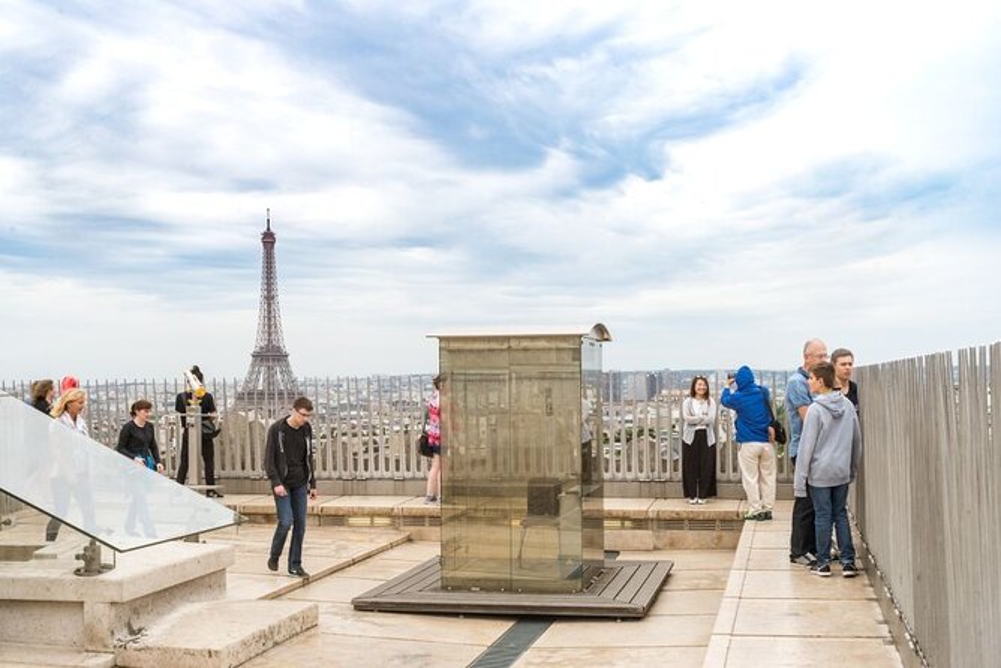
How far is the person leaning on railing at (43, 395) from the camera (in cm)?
1199.2
